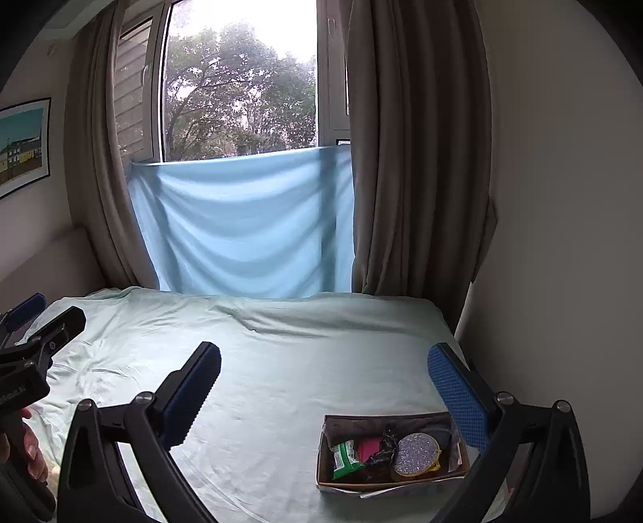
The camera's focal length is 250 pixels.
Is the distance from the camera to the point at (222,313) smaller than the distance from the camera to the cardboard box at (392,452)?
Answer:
no
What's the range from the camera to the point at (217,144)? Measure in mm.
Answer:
Depth: 978 millimeters.
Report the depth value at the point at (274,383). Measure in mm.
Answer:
Looks like 665 millimeters.
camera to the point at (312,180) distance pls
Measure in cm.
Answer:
Roughly 101.6 centimeters from the viewpoint.
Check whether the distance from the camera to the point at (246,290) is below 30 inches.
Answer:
no
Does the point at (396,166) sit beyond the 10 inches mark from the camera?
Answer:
yes
